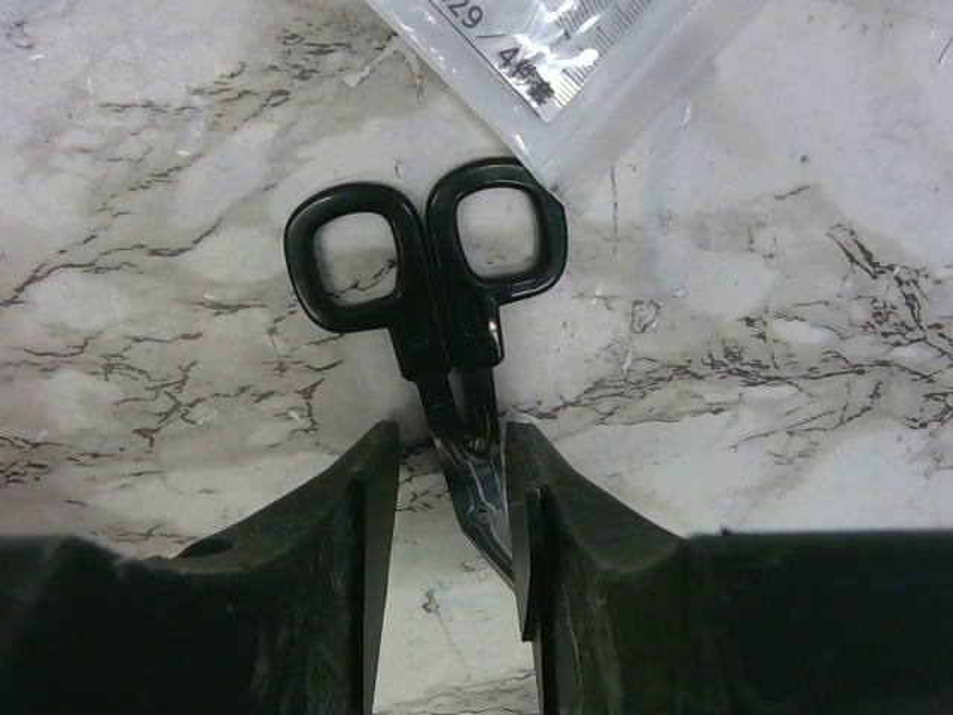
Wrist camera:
Query: my fingertips and the scissors: how far apart? Use centimetres. Leave out the unit.
Result: 3.1
